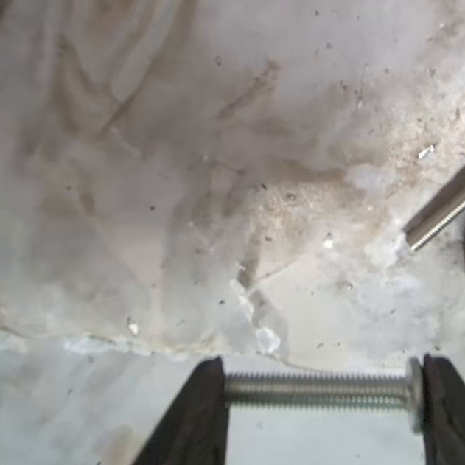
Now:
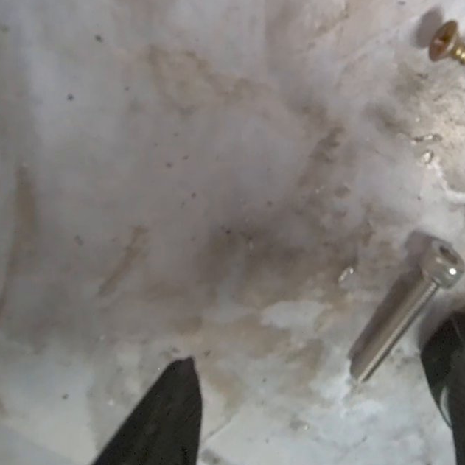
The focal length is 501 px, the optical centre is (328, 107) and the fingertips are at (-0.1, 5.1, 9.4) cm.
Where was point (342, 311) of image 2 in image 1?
[413, 185]
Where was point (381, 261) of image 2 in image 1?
[457, 148]
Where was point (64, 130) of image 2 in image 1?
out of view
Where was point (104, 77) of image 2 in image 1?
out of view
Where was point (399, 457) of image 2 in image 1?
[416, 335]
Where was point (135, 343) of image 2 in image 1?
[232, 170]
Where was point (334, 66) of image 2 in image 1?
out of view
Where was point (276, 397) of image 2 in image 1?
[333, 253]
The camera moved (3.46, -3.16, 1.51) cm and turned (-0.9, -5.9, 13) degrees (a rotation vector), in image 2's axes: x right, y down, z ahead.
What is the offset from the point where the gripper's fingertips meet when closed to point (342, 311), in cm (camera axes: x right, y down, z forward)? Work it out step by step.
In image 1: (413, 185)
Lens distortion: small
Corrected for the turn = (413, 185) rotated by (0.9, 5.9, -13) degrees = (482, 151)
Disparity in y = 151 - 311 = -160 px
Pixels from centre = 151 - 107 = 44 px
Depth = (focal length · move down - pixels from centre · move ahead) / disparity = (501 · (-3.16) - 44 · 1.51) / (-160) = (-1583.16 - 66.44) / (-160) = -1649.6 / (-160) = 10.3 cm
Right of the camera ≈ 0.3 cm
Down from the camera ≈ 3.9 cm
Offset = (right, down, depth) - fingertips = (0.3, 3.9, 10.3) - (-0.1, 5.1, 9.4) = (0.4, -1.2, 0.9) cm
Is that point where the fingertips would close? maybe
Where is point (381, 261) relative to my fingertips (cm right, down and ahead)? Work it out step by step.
In image 1: (457, 148)
Lens distortion: small
Corrected for the turn = (457, 148) rotated by (0.9, 5.9, -13) degrees = (518, 104)
Disparity in y = 104 - 261 = -157 px
Pixels from centre = 104 - 107 = -3 px
Depth = (focal length · move down - pixels from centre · move ahead) / disparity = (501 · (-3.16) - (-3) · 1.51) / (-157) = (-1583.16 - (-4.53)) / (-157) = -1578.63 / (-157) = 10.1 cm
Right of the camera ≈ 1.1 cm
Down from the camera ≈ 2.9 cm
Offset = (right, down, depth) - fingertips = (1.1, 2.9, 10.1) - (-0.1, 5.1, 9.4) = (1.2, -2.2, 0.7) cm
Is that point where the fingertips would close? no
